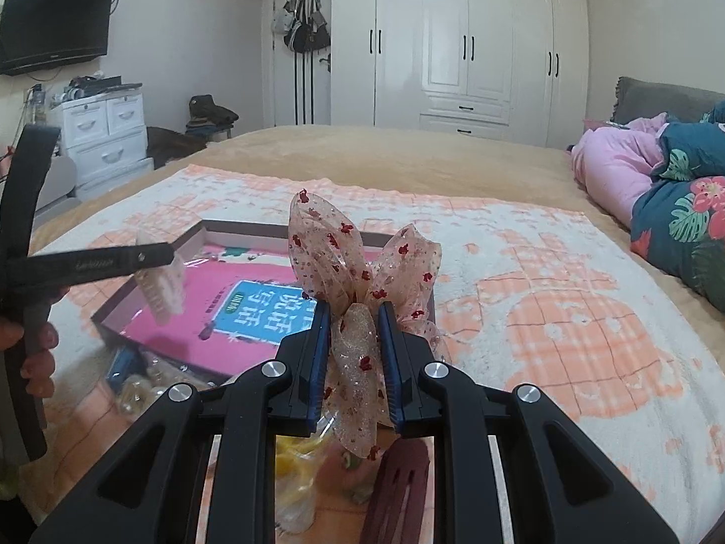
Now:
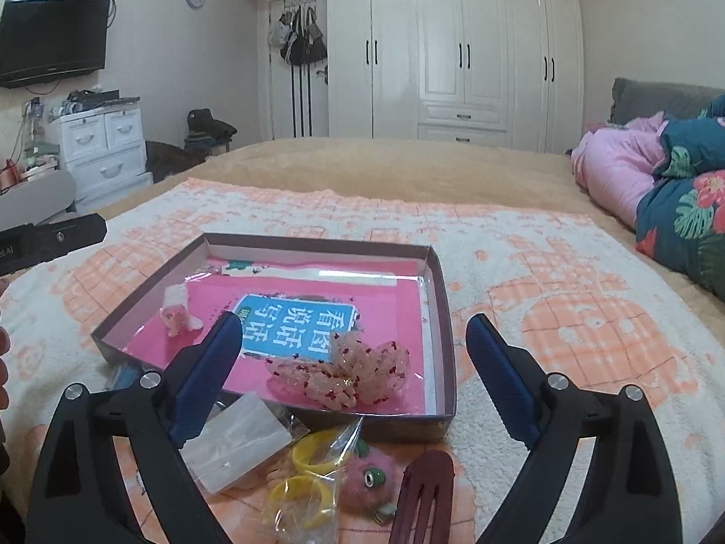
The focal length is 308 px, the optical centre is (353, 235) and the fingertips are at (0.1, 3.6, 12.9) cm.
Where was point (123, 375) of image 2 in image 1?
[122, 357]
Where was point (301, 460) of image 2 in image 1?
[285, 439]
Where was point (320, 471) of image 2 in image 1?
[301, 450]
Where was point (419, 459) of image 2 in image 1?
[396, 445]
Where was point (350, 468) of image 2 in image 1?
[329, 449]
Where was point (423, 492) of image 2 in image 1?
[399, 477]
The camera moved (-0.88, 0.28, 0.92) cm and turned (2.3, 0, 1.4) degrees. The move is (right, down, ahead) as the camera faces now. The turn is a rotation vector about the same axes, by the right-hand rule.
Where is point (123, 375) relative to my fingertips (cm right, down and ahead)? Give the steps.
Same point in image 1: (122, 357)
Lens distortion: too large to triangulate
Estimated depth ~ 16.7 cm
Right of the camera ~ -17.6 cm
Down from the camera ~ 10.7 cm
Offset = (right, down, depth) - fingertips = (-17.6, 10.7, 16.7) - (0.1, 3.6, 12.9) = (-17.7, 7.1, 3.8) cm
Is that point where the fingertips would close? no
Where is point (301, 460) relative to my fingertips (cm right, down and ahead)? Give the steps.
Same point in image 1: (285, 439)
Lens distortion: too large to triangulate
Estimated depth ~ 13.3 cm
Right of the camera ~ -2.9 cm
Down from the camera ~ 12.3 cm
Offset = (right, down, depth) - fingertips = (-2.9, 12.3, 13.3) - (0.1, 3.6, 12.9) = (-3.0, 8.7, 0.4) cm
Is that point where the fingertips would close? no
